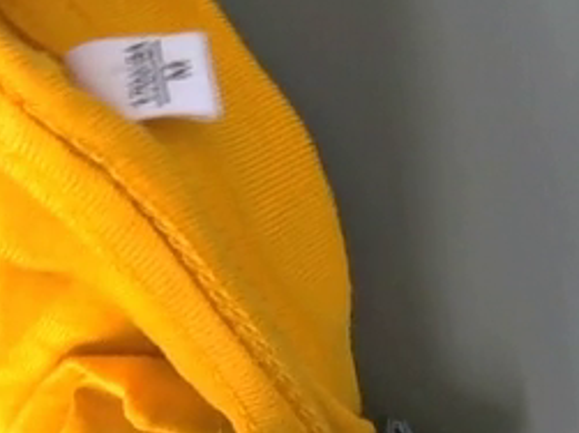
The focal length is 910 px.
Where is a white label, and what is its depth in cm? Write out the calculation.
Pixel: (146, 77)
Edges: (139, 38), (145, 119)
Span in pixels = sqrt((145 - 139)^2 + (119 - 38)^2) = 81 px
True span: about 1.1 cm
Distance from the camera = focal length * true span / span in pixels = 910 * 1.1 / 81 = 12.4 cm
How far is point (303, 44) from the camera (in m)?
0.131
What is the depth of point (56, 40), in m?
0.120
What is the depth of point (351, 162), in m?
0.138
